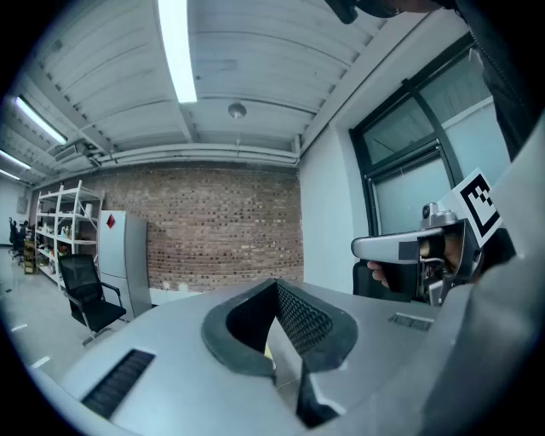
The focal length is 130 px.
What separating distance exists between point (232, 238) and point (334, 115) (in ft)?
7.18

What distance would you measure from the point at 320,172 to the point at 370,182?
0.68 meters

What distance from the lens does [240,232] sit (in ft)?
6.31

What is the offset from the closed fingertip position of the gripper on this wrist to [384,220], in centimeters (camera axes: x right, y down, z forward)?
(113.6, -1.3, 99.9)

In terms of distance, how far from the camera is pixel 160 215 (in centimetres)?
161.3

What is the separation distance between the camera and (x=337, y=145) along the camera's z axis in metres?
1.31

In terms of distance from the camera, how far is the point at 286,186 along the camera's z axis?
88.02 inches

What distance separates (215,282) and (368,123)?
9.805 ft

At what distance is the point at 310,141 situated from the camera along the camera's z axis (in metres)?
1.78

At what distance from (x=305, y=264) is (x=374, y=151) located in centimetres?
194.7

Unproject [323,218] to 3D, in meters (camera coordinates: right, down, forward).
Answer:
(0.635, 0.028, 1.637)

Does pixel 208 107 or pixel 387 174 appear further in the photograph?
pixel 208 107

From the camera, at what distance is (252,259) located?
75.25 inches

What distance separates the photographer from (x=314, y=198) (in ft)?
6.04

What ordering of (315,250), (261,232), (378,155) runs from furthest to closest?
(261,232), (315,250), (378,155)

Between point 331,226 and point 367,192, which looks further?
point 331,226

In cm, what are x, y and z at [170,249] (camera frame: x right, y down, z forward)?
(-156.8, 50.8, 159.6)

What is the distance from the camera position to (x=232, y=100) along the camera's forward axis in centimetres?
121.7

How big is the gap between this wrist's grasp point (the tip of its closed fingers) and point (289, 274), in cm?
213.6

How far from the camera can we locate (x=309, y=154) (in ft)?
6.37

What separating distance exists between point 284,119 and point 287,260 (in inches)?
84.93

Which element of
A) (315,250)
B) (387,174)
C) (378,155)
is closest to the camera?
(387,174)

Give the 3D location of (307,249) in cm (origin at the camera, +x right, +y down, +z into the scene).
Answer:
(53.0, 54.4, 200.5)

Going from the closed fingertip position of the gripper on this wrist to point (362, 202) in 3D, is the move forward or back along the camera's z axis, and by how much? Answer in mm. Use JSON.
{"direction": "forward", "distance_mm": 1111}

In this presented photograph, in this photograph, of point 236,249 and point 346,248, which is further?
point 236,249

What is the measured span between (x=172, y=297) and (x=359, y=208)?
111.01 inches

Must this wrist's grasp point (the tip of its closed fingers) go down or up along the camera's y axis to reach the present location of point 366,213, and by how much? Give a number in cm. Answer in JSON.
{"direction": "up", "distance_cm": 8.5}
